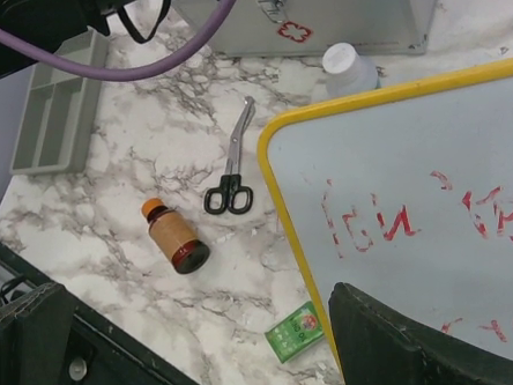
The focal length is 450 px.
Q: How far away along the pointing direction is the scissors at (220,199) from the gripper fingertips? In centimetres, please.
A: 29.6
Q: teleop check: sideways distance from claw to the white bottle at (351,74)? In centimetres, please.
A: 12.3 right
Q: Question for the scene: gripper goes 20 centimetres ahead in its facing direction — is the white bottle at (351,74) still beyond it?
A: Yep.
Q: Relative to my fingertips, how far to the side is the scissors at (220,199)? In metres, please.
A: 0.013 right
